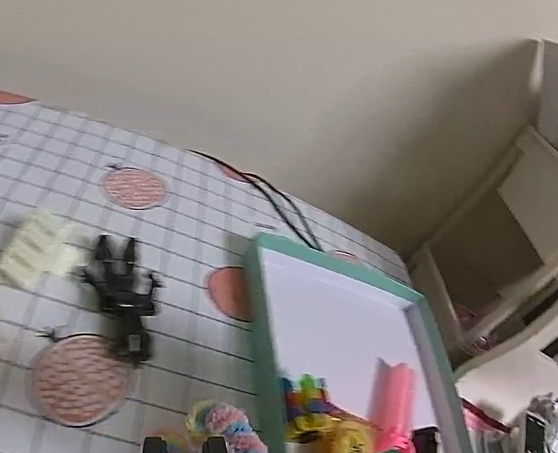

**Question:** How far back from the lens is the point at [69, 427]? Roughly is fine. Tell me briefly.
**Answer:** Approximately 8 in.

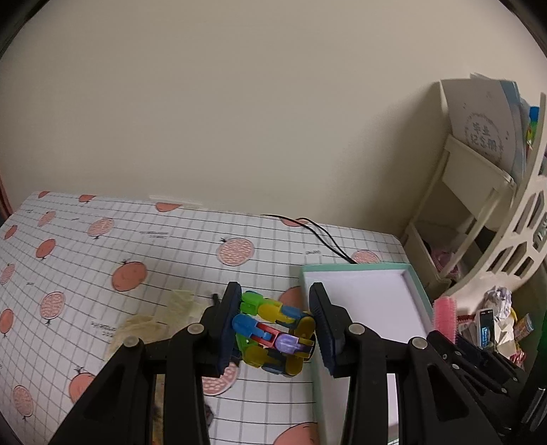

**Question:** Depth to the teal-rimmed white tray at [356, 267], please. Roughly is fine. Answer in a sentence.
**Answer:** That's 14 in.

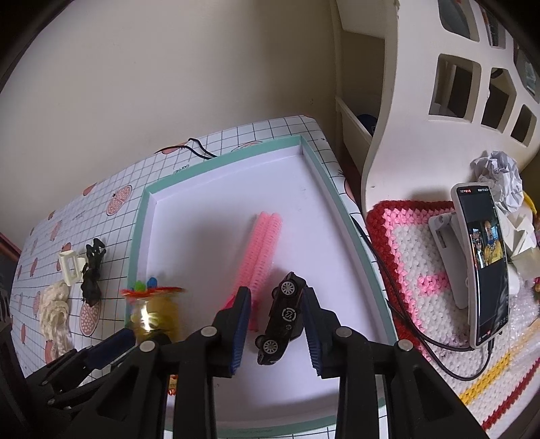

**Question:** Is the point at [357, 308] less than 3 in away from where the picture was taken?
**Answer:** No

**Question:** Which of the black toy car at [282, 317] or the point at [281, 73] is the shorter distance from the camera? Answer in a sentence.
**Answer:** The black toy car at [282, 317] is closest.

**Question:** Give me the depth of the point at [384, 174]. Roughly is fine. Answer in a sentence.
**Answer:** It's roughly 7 in from the lens.

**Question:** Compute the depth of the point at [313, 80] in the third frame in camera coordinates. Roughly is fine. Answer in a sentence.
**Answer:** Its depth is about 13 in.

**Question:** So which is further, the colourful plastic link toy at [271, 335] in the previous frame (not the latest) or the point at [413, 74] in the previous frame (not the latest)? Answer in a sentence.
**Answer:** That would be the point at [413, 74] in the previous frame (not the latest).

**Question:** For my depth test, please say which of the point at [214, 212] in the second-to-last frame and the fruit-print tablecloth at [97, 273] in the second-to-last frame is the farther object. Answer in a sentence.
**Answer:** The point at [214, 212] in the second-to-last frame is deeper.

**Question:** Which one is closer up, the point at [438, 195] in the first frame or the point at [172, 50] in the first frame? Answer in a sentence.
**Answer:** Pretty sure it's the point at [172, 50] in the first frame.

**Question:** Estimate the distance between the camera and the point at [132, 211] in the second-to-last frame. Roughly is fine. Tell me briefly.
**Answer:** Roughly 17 in.

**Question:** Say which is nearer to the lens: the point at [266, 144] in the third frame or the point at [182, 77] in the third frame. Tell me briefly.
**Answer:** Going with the point at [266, 144] in the third frame.

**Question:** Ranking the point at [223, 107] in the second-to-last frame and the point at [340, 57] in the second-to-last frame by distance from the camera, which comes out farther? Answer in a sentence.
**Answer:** I'd go with the point at [223, 107] in the second-to-last frame.

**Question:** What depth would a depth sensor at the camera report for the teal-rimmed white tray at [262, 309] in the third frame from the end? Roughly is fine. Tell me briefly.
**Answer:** 13 in.

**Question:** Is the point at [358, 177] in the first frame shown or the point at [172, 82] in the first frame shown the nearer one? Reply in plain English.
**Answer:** The point at [172, 82] in the first frame shown, by the look of it.

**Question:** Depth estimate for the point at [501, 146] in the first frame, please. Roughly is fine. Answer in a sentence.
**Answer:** The point at [501, 146] in the first frame sits about 23 in away.

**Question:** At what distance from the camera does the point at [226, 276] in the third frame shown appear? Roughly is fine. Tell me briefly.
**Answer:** Roughly 8 in from the viewpoint.

